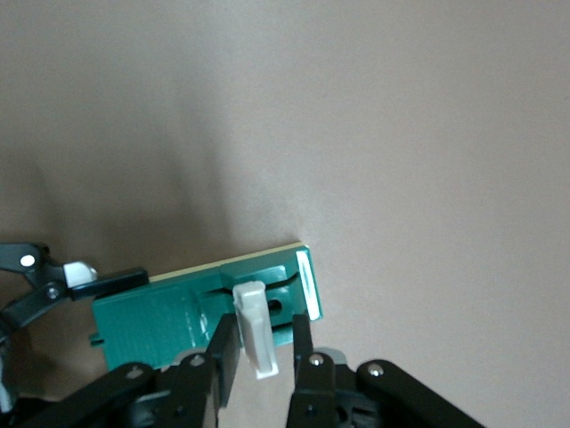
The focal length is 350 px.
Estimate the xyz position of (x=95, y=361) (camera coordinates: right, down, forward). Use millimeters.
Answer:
(-113, 86, 202)

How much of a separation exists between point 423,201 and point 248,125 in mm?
128

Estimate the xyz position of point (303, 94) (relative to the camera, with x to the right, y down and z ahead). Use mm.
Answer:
(10, -77, 221)

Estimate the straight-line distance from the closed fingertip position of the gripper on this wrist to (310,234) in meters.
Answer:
0.080

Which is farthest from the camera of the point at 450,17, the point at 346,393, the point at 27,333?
the point at 450,17

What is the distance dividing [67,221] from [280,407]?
6.88 inches

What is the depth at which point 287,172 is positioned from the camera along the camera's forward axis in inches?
8.64

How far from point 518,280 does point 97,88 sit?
31.1 centimetres

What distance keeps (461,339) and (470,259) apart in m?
0.057

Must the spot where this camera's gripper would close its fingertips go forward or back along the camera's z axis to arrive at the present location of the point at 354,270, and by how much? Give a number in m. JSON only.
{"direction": "forward", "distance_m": 0.065}

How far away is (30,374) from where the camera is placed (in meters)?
0.196

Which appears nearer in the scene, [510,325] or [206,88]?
[206,88]

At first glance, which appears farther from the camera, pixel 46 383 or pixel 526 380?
pixel 526 380

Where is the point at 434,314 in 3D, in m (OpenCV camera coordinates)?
(0.103, 0.069, 0.240)

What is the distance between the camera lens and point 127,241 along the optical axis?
203 millimetres

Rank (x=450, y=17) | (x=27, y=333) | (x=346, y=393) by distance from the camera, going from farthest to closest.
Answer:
(x=450, y=17)
(x=27, y=333)
(x=346, y=393)

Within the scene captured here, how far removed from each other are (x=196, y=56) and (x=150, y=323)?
0.156 metres

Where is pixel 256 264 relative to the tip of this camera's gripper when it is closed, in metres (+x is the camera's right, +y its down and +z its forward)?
(-0.006, -0.034, 0.020)

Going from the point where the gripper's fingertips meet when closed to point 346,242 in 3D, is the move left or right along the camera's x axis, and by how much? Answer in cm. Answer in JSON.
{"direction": "right", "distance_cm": 4.9}

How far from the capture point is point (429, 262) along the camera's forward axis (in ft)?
0.782

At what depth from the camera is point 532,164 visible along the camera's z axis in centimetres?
25.1

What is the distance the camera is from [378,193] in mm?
231

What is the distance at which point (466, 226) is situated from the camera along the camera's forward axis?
243 millimetres

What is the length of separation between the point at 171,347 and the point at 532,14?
329 mm

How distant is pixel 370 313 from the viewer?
9.12 inches

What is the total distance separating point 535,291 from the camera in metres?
0.254

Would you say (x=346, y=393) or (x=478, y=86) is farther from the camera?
(x=478, y=86)
